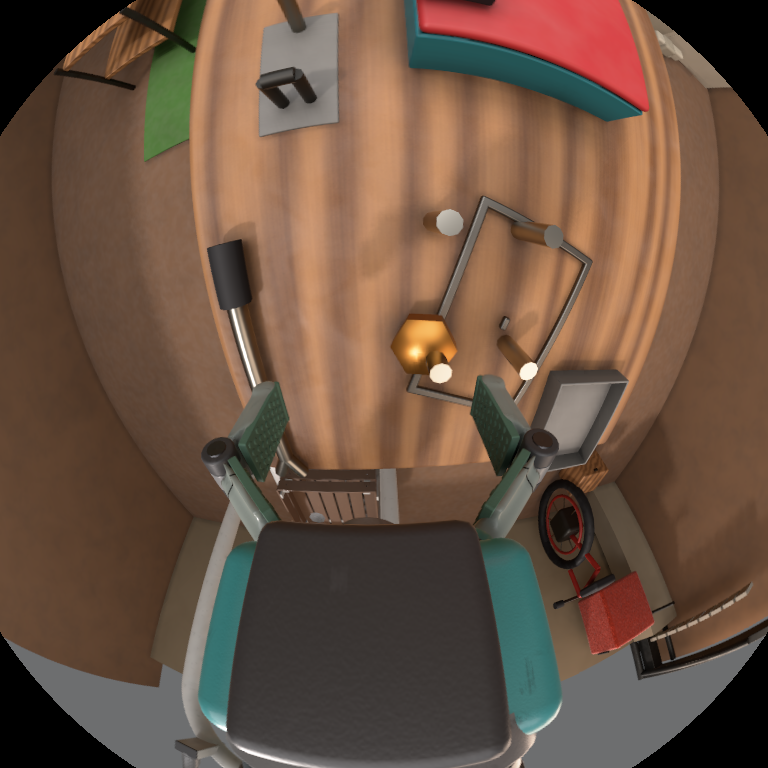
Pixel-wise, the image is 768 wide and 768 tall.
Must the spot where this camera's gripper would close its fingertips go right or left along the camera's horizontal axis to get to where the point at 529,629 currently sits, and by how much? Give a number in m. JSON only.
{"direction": "right", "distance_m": 0.030}

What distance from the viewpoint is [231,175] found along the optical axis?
0.473ft

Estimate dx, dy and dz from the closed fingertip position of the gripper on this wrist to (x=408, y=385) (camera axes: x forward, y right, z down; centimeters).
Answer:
(11.3, 2.5, -0.5)

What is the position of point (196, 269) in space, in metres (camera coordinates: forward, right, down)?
(0.865, -0.756, -0.462)

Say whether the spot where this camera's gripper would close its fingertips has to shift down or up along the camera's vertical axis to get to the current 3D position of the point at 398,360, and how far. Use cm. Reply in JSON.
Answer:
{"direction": "up", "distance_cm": 2.5}

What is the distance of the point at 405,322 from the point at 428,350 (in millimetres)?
27

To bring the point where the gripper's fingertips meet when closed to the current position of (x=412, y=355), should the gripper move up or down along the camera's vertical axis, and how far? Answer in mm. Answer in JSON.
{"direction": "up", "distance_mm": 28}

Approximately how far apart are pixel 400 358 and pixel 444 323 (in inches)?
1.71

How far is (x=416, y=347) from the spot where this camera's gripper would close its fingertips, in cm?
7.9

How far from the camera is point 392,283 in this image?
20.1 centimetres

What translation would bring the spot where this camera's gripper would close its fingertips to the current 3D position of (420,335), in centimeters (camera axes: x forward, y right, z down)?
(6.1, 2.9, -4.2)

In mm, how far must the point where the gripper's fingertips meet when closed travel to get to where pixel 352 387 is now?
121

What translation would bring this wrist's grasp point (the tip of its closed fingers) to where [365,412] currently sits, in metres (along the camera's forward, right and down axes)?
(0.135, -0.015, 0.022)

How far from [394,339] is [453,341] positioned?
0.05m

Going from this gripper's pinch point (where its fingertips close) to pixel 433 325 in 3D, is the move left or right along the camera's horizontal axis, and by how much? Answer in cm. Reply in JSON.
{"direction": "right", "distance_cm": 3.9}

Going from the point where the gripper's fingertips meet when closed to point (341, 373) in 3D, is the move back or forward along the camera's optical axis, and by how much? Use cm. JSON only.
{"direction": "forward", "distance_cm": 10.9}

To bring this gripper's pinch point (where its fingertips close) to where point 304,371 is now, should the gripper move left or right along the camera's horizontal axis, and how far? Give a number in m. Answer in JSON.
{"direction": "left", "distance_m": 0.069}

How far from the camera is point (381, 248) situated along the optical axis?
0.19 meters

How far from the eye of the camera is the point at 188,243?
2.625 feet

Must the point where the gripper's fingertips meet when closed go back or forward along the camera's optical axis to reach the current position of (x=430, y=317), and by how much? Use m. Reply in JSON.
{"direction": "forward", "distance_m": 0.068}
